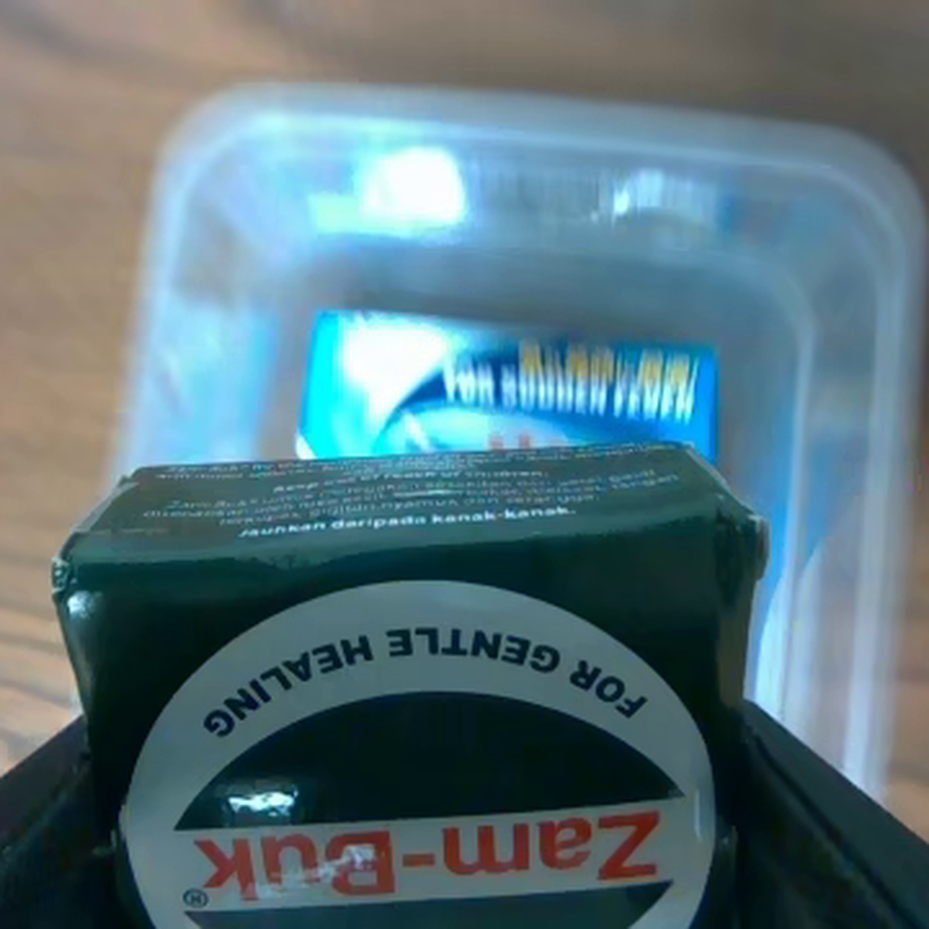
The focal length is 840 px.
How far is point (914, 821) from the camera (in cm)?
22.4
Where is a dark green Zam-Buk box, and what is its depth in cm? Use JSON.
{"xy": [409, 646], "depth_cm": 7.0}
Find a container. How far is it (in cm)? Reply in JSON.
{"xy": [605, 220], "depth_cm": 24.5}
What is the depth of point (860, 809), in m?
0.069
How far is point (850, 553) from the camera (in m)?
0.231
